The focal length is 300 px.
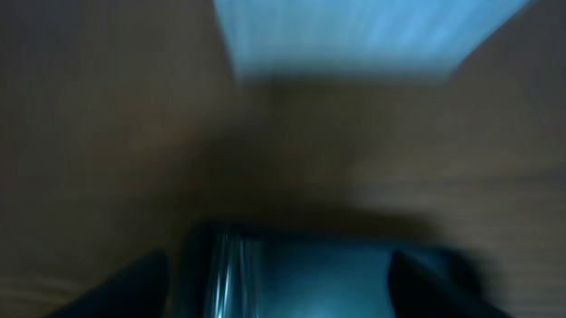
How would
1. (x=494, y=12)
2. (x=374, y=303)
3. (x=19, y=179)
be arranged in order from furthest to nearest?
(x=19, y=179)
(x=374, y=303)
(x=494, y=12)

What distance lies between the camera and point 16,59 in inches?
10.21

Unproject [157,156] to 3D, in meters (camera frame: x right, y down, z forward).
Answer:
(-0.104, -0.002, 0.243)

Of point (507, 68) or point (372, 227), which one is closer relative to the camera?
point (372, 227)

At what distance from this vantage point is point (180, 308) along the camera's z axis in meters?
0.22

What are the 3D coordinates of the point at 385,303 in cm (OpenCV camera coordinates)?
(7.6, 10.7, 21.8)

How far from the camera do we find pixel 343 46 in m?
0.23

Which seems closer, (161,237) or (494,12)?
(494,12)

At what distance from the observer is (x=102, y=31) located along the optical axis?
0.27 m

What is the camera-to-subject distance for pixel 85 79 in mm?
256

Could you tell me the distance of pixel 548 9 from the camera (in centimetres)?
26.6

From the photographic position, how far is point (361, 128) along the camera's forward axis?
24.7 cm

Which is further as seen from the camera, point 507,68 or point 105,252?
point 507,68

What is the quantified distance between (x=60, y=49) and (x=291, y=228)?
0.26 m

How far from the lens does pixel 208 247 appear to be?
0.745 feet

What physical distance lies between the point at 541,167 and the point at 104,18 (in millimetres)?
399

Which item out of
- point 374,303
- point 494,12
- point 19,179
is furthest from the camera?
point 19,179

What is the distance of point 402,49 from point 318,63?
2.56 inches

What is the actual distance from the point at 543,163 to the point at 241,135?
247 millimetres

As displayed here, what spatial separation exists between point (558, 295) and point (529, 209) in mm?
64

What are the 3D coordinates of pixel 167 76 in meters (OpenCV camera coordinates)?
(-0.102, -0.072, 0.256)

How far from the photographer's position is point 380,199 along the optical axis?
23.5cm

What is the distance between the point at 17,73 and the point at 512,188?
17.05 inches
